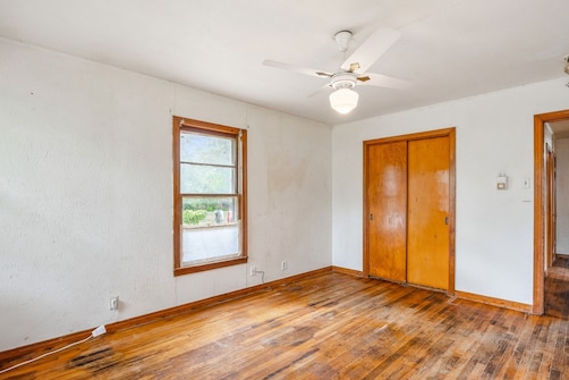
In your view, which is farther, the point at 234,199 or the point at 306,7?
the point at 234,199

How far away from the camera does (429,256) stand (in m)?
4.29

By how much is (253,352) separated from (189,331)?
80 centimetres

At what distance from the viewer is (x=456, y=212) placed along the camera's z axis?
4.00 metres

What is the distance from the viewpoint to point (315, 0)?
2047 millimetres

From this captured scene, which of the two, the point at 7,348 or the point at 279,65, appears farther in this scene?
the point at 7,348

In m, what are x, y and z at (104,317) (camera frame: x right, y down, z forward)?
(-1.75, 1.25, 3.07)

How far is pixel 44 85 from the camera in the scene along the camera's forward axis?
2850 mm

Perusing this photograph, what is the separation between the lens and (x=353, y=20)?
2.24m

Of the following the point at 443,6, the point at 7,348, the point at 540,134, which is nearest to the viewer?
the point at 443,6

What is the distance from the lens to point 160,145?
3.50m

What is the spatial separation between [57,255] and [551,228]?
7556 millimetres

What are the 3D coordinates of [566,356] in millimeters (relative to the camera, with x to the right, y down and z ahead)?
(2317, 1371, 2364)

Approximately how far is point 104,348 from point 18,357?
62 cm

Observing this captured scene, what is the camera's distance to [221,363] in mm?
2436

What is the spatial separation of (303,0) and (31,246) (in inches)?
115

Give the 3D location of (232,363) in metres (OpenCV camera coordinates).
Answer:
(-0.41, 1.39, 2.43)

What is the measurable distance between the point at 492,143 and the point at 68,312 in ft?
16.1

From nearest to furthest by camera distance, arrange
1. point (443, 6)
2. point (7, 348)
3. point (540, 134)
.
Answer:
point (443, 6) → point (7, 348) → point (540, 134)

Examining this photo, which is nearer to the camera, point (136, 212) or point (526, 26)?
point (526, 26)

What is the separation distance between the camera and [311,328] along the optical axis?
3050 mm

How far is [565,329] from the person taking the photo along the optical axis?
287cm

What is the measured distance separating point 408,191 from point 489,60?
209cm
